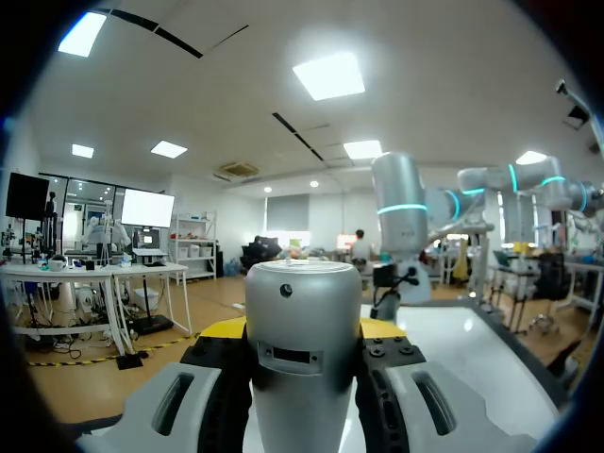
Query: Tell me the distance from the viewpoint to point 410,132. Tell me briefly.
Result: Seen from the camera, point 410,132 lies at a depth of 2.44 m.
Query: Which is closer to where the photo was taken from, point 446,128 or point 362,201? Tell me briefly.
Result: Between point 446,128 and point 362,201, the one closer to the camera is point 446,128.
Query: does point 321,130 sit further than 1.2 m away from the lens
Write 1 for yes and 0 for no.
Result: 1
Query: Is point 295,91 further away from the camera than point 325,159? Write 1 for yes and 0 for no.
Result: 0
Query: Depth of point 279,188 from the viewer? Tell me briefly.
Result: Point 279,188 appears at a camera distance of 5.29 m.
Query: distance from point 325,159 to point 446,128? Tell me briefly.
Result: Point 325,159 and point 446,128 are 2.39 m apart.
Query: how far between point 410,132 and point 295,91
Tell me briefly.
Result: In the real scene, point 410,132 and point 295,91 are separated by 1.79 m, point to point.
